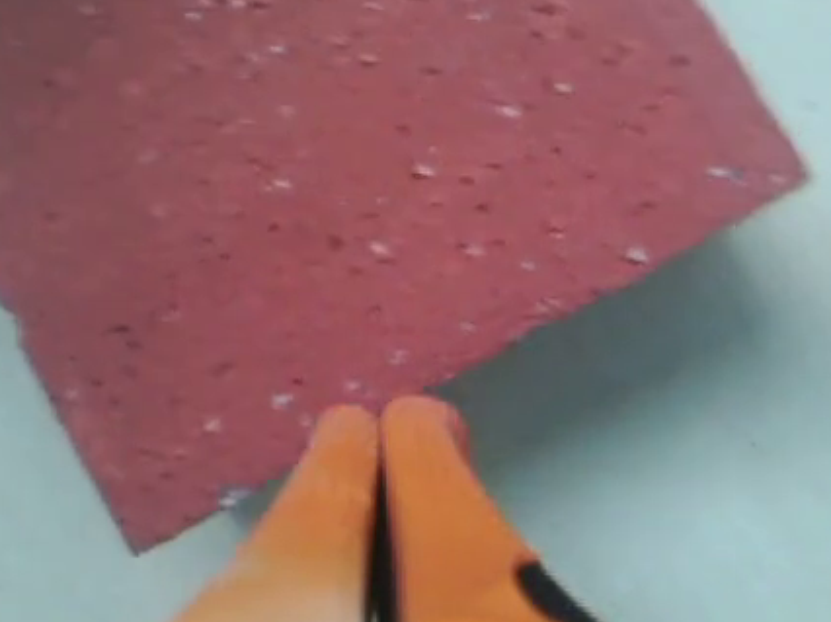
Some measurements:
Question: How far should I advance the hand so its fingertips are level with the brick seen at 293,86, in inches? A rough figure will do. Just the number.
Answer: 2

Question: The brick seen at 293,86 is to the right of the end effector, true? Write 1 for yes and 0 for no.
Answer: 0

